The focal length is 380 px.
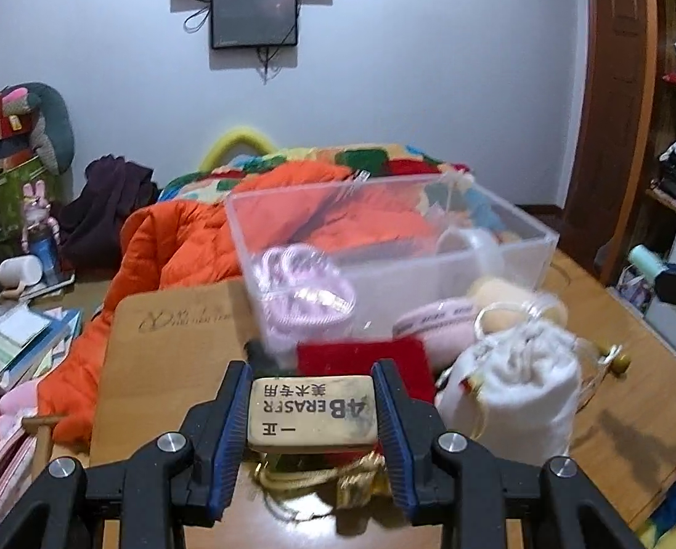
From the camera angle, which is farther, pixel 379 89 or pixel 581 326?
pixel 379 89

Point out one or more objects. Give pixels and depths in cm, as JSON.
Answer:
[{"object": "wooden table", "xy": [166, 345], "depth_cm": 27.2}]

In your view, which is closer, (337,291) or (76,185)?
(337,291)

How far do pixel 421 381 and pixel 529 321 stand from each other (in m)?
0.08

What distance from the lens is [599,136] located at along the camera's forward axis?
1878 mm

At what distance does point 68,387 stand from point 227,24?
63.65 inches

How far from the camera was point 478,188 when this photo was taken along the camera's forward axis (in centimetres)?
37.3

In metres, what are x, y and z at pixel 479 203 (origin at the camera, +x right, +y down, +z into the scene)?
(0.150, -0.075, 0.376)

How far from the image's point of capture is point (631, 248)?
1.34 meters

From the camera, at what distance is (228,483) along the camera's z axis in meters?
0.07

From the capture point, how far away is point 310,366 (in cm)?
19.4

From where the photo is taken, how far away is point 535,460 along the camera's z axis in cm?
17.5

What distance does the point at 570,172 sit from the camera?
2.25m

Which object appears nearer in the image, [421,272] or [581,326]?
[421,272]

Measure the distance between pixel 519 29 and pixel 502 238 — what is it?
7.177 ft

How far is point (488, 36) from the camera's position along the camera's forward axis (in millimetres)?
1719

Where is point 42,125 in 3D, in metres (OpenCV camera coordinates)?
(-1.362, -0.704, 1.262)

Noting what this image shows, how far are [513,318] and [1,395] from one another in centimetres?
77.2
